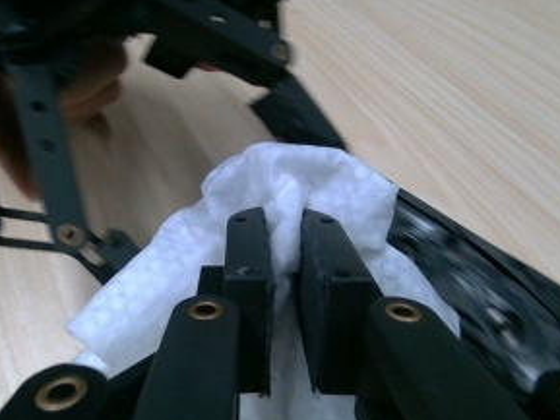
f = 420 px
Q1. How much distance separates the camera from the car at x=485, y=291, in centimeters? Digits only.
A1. 10.7

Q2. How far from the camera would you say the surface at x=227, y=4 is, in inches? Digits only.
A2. 5.5

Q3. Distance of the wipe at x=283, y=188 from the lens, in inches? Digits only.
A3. 3.5

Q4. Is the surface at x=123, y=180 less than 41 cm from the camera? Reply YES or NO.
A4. YES.

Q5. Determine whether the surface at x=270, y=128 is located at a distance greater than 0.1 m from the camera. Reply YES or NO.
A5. YES.

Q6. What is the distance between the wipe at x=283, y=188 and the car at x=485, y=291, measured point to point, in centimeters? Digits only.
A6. 5.7

